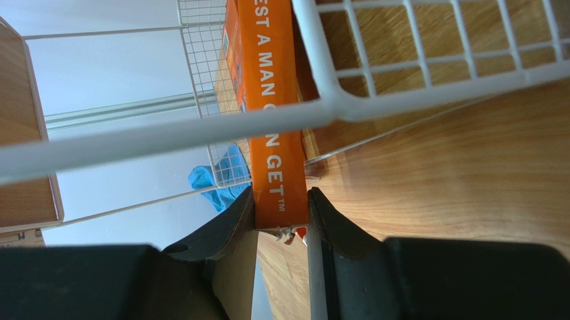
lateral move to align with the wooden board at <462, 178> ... 7.7 centimetres to the right
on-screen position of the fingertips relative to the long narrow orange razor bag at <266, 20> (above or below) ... below
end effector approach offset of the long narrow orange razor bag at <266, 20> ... 4.8 centimetres
